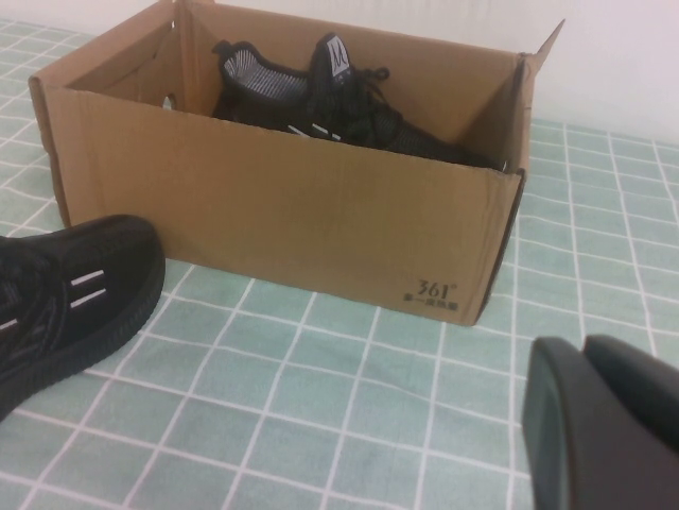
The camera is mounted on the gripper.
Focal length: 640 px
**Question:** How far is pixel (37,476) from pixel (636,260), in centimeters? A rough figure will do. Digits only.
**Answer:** 44

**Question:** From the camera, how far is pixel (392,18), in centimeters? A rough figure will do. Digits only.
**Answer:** 69

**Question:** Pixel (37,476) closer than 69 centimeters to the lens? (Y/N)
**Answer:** Y.

